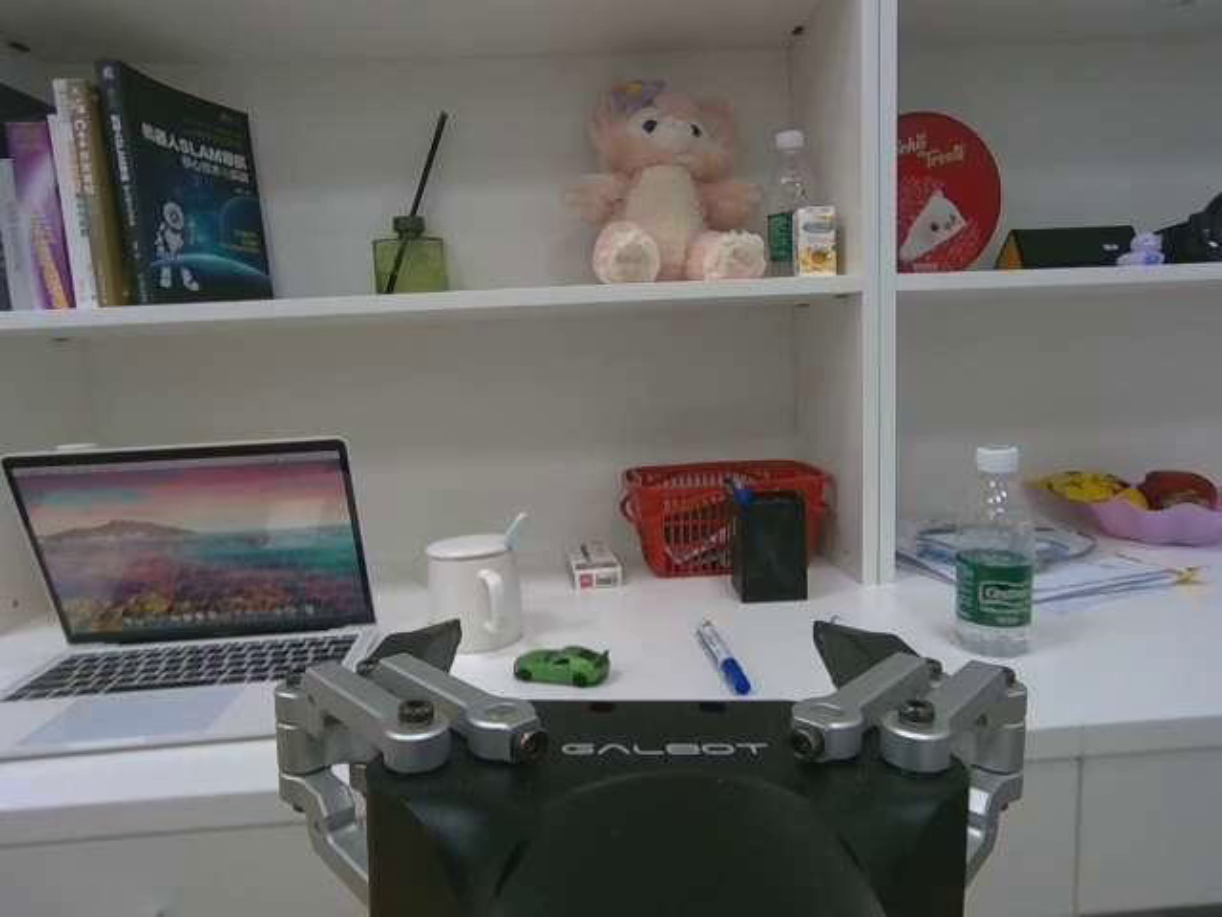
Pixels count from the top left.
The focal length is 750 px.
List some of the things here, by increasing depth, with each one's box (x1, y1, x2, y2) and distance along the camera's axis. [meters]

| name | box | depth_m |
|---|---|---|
| green toy car | [514, 646, 609, 688] | 0.611 |
| plastic water bottle | [957, 445, 1035, 657] | 0.614 |
| blue marker pen | [695, 621, 750, 695] | 0.679 |
| white mug | [426, 514, 525, 653] | 0.687 |
| silver laptop | [0, 439, 374, 758] | 0.709 |
| book | [53, 78, 132, 306] | 0.787 |
| black pen holder | [731, 491, 808, 604] | 0.790 |
| book | [48, 115, 97, 309] | 0.793 |
| book | [6, 120, 73, 309] | 0.795 |
| small white box | [792, 206, 838, 277] | 0.823 |
| book | [97, 61, 273, 304] | 0.852 |
| plastic water bottle | [768, 130, 813, 277] | 0.869 |
| red plastic basket | [621, 460, 831, 577] | 0.879 |
| pink teddy bear | [569, 82, 768, 283] | 0.886 |
| small white box | [567, 541, 624, 590] | 0.893 |
| pink plastic bowl | [1086, 497, 1222, 546] | 0.912 |
| green reed diffuser | [372, 111, 449, 294] | 0.952 |

